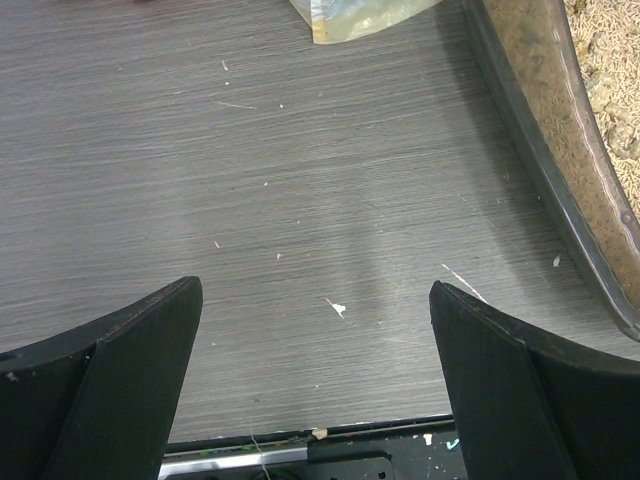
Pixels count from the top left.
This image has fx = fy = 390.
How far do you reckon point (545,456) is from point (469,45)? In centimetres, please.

Looks like 34.9 centimetres.

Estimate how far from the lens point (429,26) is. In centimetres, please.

35.0 centimetres.

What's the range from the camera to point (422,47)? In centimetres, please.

34.9 centimetres.

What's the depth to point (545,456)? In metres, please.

The camera is 0.075 metres from point (545,456).

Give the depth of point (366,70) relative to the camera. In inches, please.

I'd say 13.8 inches.

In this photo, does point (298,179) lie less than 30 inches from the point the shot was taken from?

yes

